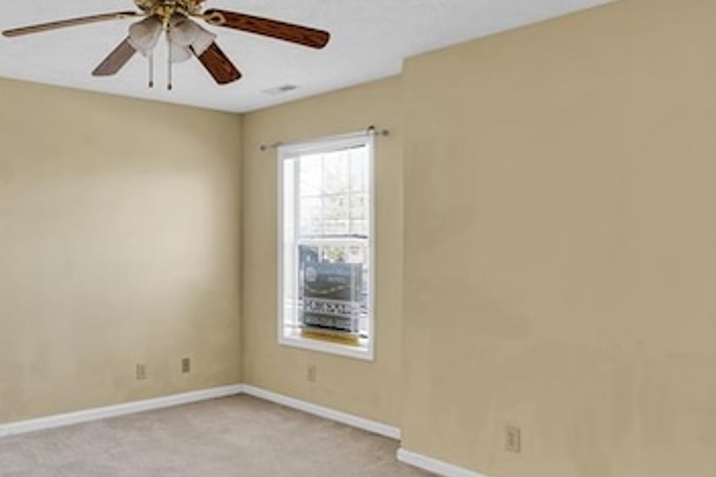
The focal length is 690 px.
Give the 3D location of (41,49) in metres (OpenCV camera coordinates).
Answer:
(-1.85, -1.11, 3.80)

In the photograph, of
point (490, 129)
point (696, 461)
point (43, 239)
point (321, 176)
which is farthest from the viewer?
point (321, 176)

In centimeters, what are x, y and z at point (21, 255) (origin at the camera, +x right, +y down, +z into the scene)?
(-237, 12, 453)

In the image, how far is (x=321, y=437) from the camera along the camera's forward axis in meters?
4.75

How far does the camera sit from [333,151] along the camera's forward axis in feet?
17.6

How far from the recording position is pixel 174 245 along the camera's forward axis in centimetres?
551

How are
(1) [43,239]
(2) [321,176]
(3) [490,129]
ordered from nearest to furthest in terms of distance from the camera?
1. (3) [490,129]
2. (1) [43,239]
3. (2) [321,176]

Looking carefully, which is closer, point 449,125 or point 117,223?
point 449,125

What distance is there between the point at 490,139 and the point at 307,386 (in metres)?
2.55

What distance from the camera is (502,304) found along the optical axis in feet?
12.8

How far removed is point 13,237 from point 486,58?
3.28m

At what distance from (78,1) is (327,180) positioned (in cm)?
272

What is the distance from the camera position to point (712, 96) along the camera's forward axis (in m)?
3.21

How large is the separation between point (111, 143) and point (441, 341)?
2.87 meters

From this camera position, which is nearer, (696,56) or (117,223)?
(696,56)

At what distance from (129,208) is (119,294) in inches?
26.6

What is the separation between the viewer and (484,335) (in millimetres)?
3968

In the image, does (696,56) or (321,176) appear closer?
(696,56)

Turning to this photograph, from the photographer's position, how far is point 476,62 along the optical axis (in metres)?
4.02

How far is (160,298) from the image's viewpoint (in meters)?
5.39

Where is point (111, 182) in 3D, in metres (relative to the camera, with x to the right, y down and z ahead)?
(-1.90, -0.43, 5.07)

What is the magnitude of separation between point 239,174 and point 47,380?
7.87ft

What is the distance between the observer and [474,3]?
11.2ft
